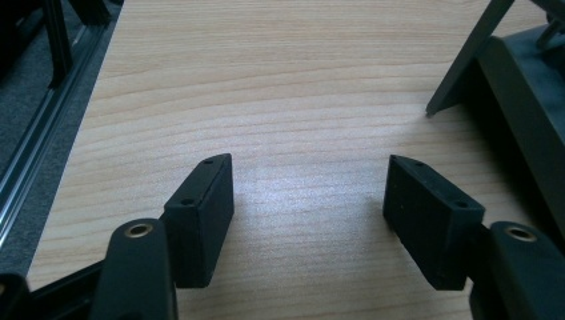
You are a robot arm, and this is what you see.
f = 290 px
[request] How much greater is the camera distance to the spot at (284, 91) than to the spot at (123, 238)?
[a] 20 mm
[b] 73 mm
[c] 138 mm
[d] 39 mm
[reply] b
[request] For this image, determine the depth of the spot at (73, 171).
[a] 188 mm
[b] 43 mm
[c] 71 mm
[d] 116 mm
[reply] d
[request] Can you tell how far the spot at (305, 203) is from the camera?
[a] 78 mm
[b] 55 mm
[c] 110 mm
[reply] c
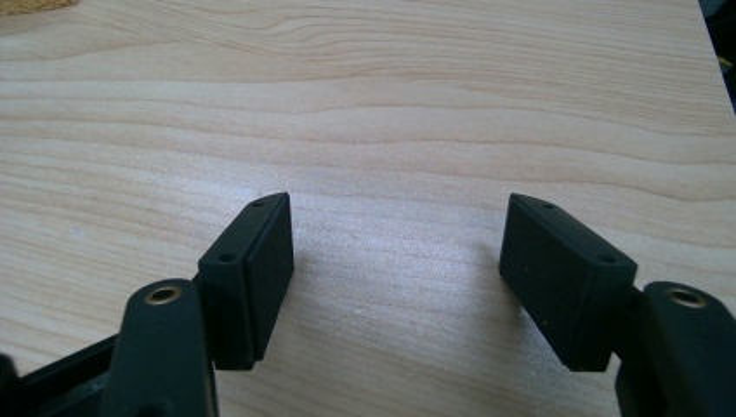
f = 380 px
[request] For this image, determine the depth of the spot at (219, 186).
[a] 124 mm
[b] 266 mm
[reply] a
[request] Can you tell how far the spot at (367, 221) is from the camera?
[a] 230 mm
[b] 62 mm
[c] 119 mm
[d] 32 mm
[reply] c
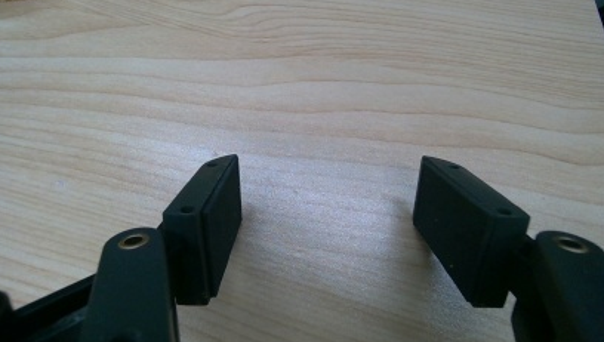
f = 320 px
[request] For this image, determine the depth of the spot at (196, 268).
[a] 536 mm
[b] 270 mm
[c] 68 mm
[d] 136 mm
[reply] c
[request] Can you tell how far the spot at (185, 171) is from the camera?
[a] 120 mm
[b] 175 mm
[reply] a
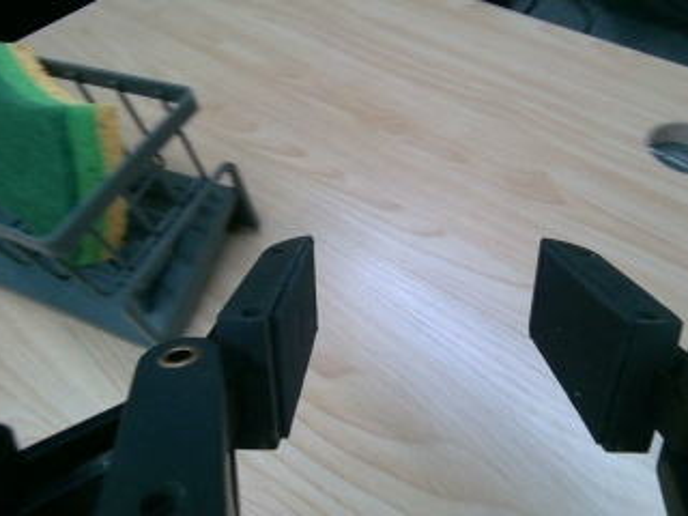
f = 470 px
[request] For this image, determine the depth of the spot at (491, 469).
[a] 203 mm
[b] 76 mm
[c] 124 mm
[d] 331 mm
[reply] a
[request] Can you tell how far the spot at (493, 428) is from the camera?
[a] 212 mm
[b] 109 mm
[reply] a
